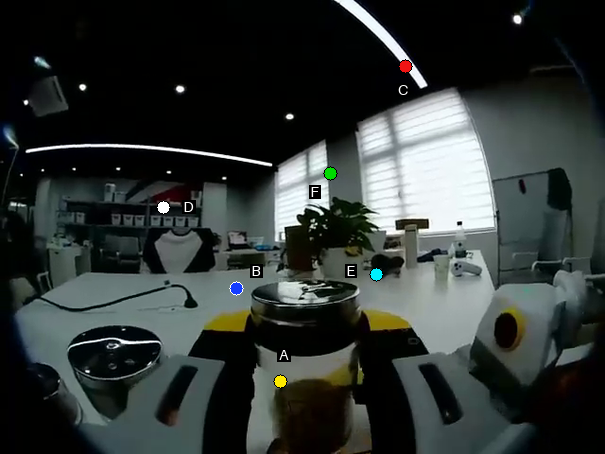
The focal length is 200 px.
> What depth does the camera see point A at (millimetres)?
78mm
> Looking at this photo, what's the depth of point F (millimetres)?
3201mm
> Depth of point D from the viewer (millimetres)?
4022mm
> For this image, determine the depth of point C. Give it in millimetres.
1394mm
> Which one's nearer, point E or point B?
point B
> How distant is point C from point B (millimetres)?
2381mm
